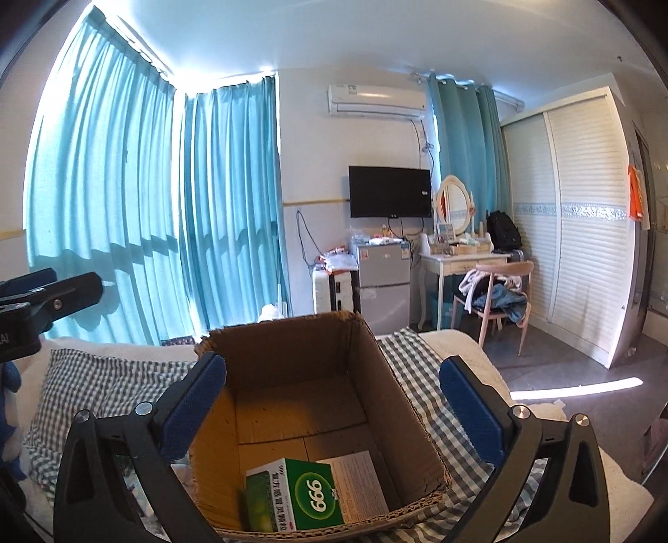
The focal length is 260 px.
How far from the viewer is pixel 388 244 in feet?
6.036

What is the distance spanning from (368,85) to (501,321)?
8.395 feet

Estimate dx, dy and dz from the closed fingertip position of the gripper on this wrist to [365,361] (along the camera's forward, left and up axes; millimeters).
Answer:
(232, -46, -82)

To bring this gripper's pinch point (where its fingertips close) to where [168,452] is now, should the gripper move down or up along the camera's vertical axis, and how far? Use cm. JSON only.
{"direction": "down", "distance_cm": 1.9}

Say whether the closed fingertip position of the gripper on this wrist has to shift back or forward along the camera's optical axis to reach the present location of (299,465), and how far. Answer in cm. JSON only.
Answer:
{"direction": "forward", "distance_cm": 9.9}

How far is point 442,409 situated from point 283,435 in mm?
260

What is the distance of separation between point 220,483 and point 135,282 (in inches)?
60.43

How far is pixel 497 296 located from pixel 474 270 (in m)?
0.308

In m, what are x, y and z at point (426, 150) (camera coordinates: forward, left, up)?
(2.061, -0.865, 1.201)

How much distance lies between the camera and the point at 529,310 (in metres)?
1.405

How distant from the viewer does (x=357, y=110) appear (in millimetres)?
1872

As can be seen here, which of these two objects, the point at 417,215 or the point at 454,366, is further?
the point at 417,215

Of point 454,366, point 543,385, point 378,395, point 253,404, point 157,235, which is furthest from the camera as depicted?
point 157,235

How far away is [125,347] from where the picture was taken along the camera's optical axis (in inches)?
22.58

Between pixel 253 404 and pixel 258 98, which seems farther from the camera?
pixel 258 98

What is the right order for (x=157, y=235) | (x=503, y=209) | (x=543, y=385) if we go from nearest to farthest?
1. (x=543, y=385)
2. (x=157, y=235)
3. (x=503, y=209)

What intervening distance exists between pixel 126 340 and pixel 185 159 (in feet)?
5.410

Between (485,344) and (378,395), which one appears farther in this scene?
(485,344)

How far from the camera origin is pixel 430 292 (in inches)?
84.28

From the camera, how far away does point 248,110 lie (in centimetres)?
189.5

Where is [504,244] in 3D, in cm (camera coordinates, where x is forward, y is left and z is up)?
(201.8, -160.6, 33.1)

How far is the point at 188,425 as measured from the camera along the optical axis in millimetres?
72

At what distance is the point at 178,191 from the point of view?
1905 mm

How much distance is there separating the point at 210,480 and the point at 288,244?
2048 mm

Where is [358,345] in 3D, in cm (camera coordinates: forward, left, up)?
(38.0, -3.9, -9.7)

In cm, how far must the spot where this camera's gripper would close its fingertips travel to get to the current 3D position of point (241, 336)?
24.6

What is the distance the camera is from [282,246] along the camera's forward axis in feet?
7.019
